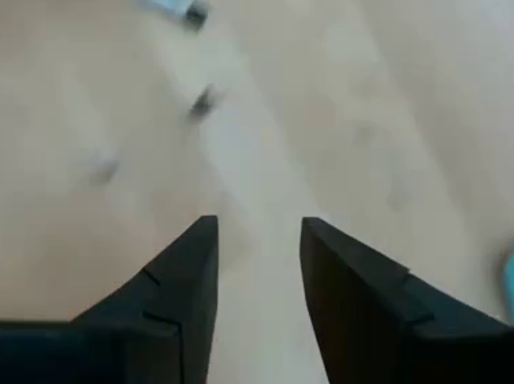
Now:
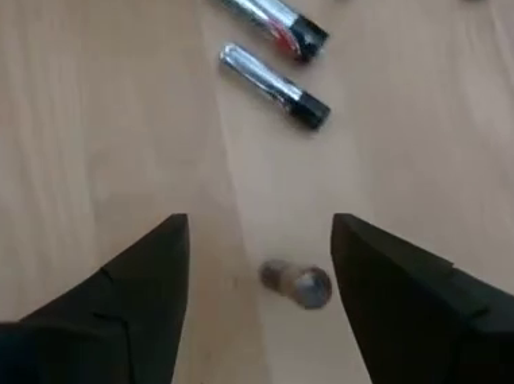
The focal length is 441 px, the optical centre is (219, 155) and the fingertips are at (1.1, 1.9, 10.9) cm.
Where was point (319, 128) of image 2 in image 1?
[203, 27]
